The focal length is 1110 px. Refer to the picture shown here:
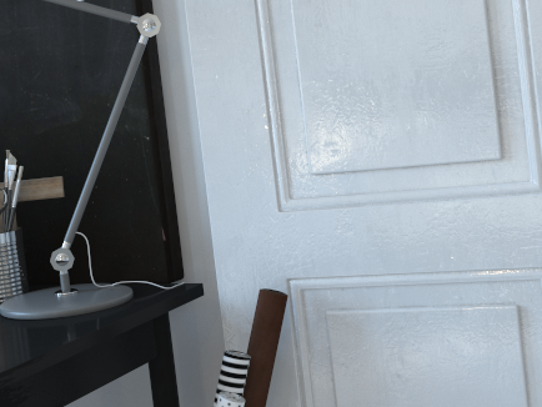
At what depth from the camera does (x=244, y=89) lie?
182 centimetres

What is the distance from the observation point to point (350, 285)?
5.98ft

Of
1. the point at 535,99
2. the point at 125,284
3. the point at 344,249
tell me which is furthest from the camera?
the point at 125,284

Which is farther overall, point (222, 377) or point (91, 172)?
point (91, 172)

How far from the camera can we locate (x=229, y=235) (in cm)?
187

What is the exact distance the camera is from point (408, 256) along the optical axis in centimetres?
178

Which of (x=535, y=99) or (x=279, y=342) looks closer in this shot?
(x=535, y=99)

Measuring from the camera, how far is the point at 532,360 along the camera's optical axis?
1.76m

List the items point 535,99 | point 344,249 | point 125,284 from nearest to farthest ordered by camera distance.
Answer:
point 535,99, point 344,249, point 125,284

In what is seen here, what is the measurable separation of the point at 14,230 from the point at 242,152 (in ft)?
1.55

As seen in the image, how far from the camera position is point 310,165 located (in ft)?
5.94

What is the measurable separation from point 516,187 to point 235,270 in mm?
477

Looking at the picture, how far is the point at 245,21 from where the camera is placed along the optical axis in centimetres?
180

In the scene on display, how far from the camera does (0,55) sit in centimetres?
216

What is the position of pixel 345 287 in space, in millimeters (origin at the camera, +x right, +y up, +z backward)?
(119, -136, -1830)

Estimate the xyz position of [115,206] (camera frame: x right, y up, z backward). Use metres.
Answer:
(-0.30, -0.01, -2.09)

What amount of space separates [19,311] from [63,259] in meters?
0.12

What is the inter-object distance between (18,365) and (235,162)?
1.75 ft

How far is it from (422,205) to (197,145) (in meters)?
0.49

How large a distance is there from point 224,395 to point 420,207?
16.7 inches

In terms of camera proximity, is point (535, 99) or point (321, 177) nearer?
point (535, 99)

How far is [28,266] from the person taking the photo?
2207mm

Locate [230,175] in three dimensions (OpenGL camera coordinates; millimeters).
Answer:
(-68, 47, -1851)
